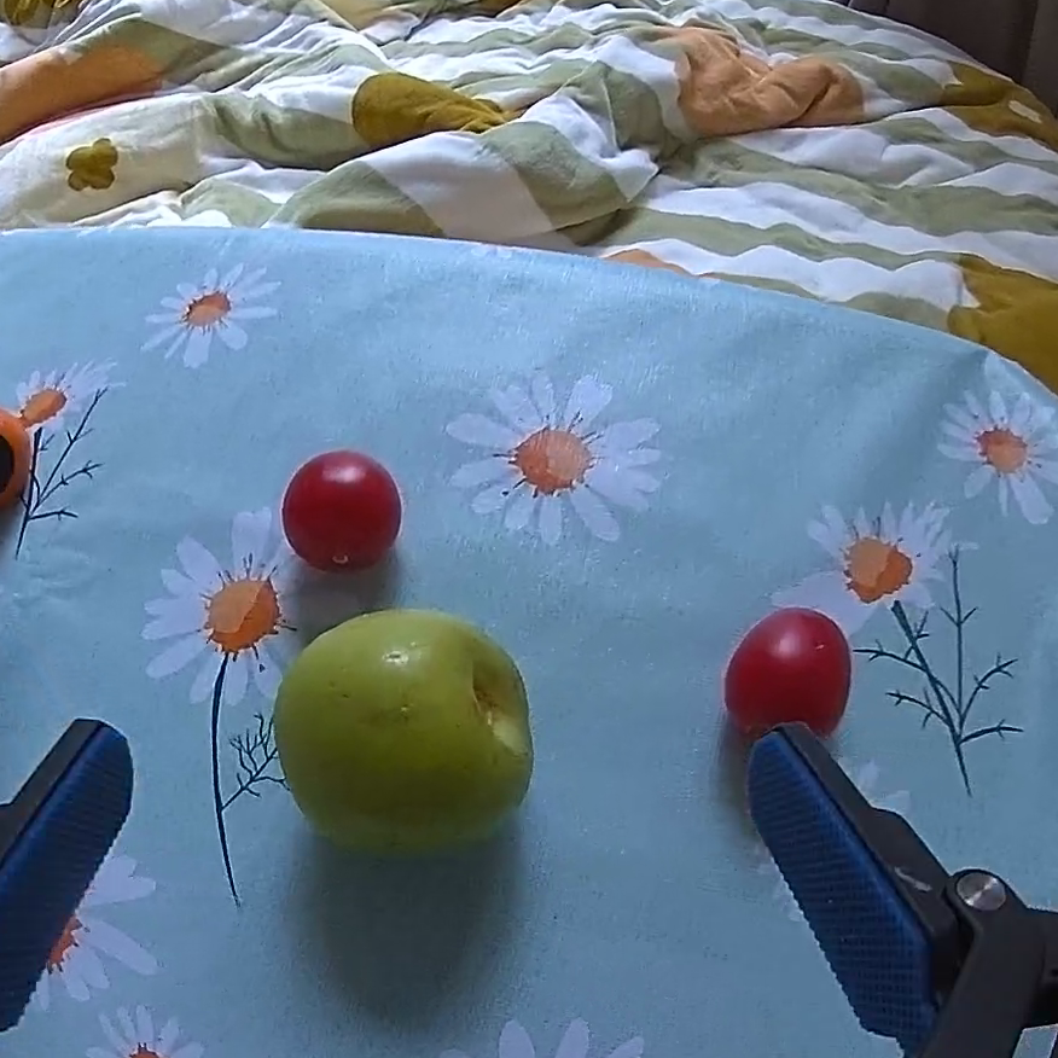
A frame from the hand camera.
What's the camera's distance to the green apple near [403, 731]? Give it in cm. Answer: 12.8
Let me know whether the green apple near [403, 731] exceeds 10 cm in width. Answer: Nope
